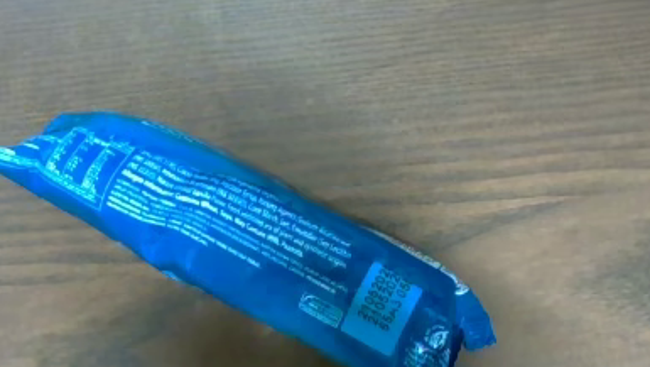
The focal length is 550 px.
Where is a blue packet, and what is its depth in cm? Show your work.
Position in the image: (210, 220)
Edges: (43, 132), (458, 350)
Size in pixels = sqrt((458 - 43)^2 + (350 - 132)^2) = 469 px
Actual size ≈ 15.6 cm
Depth = focal length * actual size / size in pixels = 550 * 15.6 / 469 = 18.3 cm
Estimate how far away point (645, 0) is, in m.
0.27
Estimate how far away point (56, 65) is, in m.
0.25
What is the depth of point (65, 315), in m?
0.20
